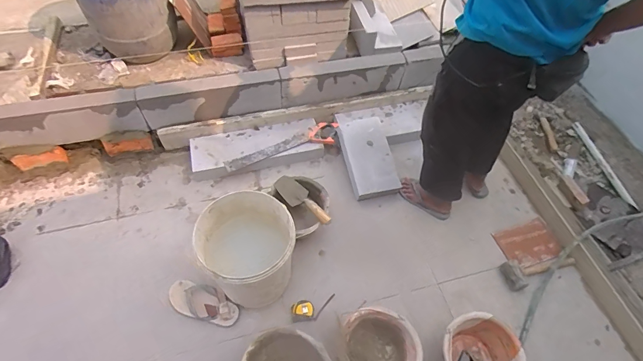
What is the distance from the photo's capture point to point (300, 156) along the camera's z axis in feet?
5.362

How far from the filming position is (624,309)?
1.294m

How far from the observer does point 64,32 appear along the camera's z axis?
2122mm

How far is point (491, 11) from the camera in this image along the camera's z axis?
0.840 m

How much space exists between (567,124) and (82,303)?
2.345 meters

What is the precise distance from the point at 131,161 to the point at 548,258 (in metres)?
1.797

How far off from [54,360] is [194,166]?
0.829m

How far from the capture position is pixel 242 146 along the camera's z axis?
5.470ft

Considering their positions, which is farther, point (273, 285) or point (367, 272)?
point (367, 272)

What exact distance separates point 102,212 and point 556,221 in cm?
190.7

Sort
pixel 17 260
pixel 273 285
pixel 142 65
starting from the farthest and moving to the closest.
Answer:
pixel 142 65 → pixel 17 260 → pixel 273 285

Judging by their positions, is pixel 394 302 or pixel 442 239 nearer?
pixel 394 302

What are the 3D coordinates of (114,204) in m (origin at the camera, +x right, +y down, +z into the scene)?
(-0.857, 0.098, 1.500)

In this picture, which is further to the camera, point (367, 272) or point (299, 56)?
point (299, 56)

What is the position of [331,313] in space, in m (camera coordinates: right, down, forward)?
(0.035, 0.486, 1.325)

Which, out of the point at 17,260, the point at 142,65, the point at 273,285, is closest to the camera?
the point at 273,285

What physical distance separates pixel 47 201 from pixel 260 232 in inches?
36.71

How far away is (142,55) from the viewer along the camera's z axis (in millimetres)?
2028

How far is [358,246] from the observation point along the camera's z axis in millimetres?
1462

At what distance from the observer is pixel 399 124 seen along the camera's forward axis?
5.810 feet

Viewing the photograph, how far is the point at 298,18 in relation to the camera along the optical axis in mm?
1988

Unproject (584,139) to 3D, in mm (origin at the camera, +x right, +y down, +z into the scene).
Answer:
(1326, -205, 1831)

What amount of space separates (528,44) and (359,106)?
941 millimetres
